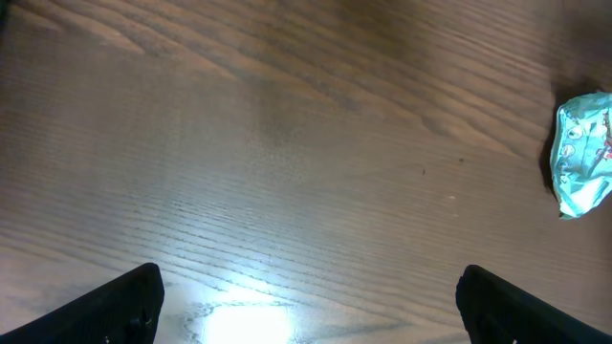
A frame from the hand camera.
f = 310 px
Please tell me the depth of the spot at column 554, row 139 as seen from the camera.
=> 0.300 m.
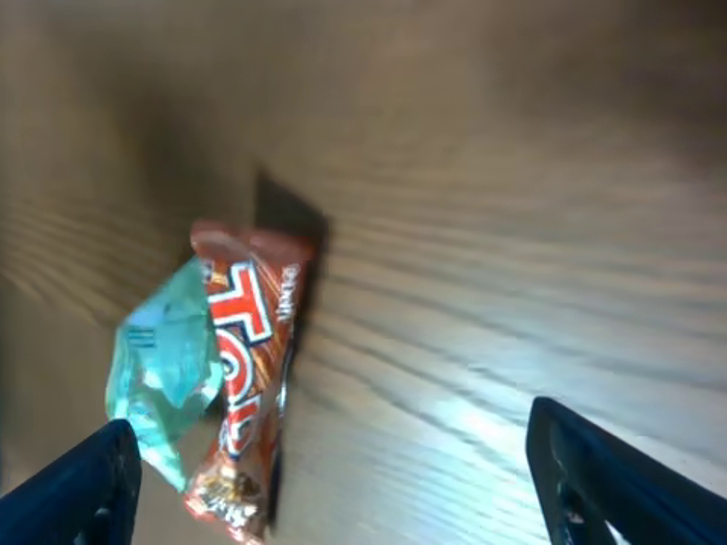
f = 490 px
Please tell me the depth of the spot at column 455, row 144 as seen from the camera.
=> 0.179 m.
